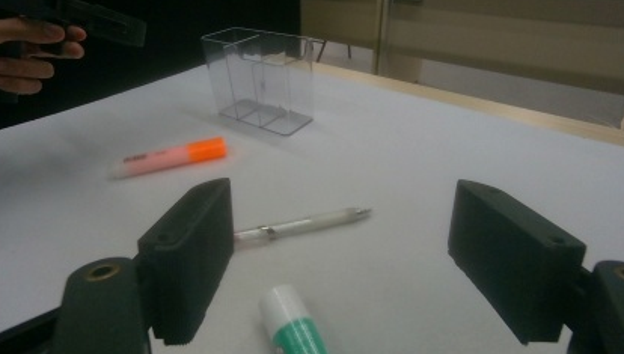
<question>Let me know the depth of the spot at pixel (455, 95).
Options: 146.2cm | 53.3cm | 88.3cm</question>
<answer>53.3cm</answer>
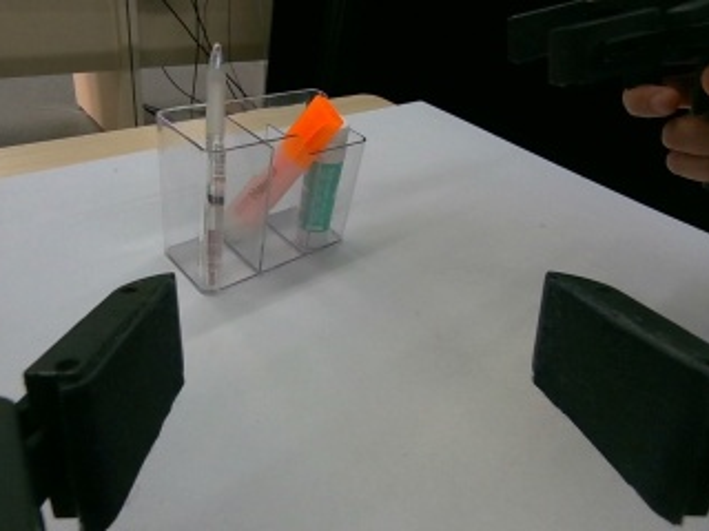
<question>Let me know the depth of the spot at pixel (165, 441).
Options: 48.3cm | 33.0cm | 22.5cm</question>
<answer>22.5cm</answer>
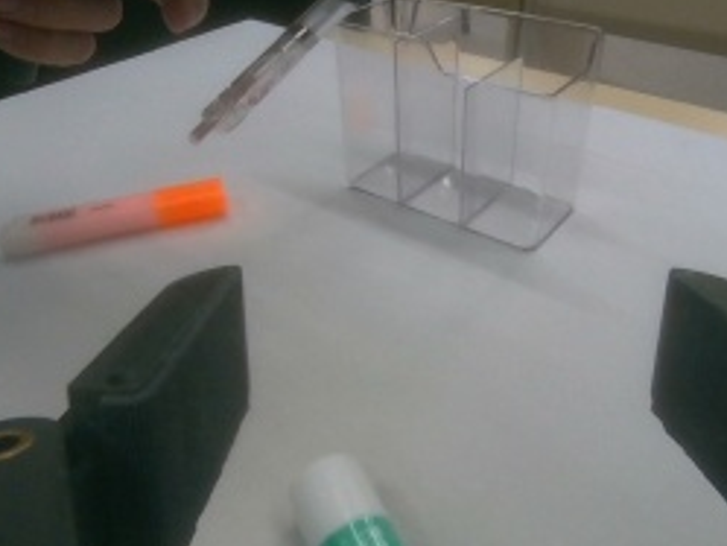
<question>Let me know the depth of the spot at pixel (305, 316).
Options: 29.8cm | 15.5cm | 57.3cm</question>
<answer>29.8cm</answer>
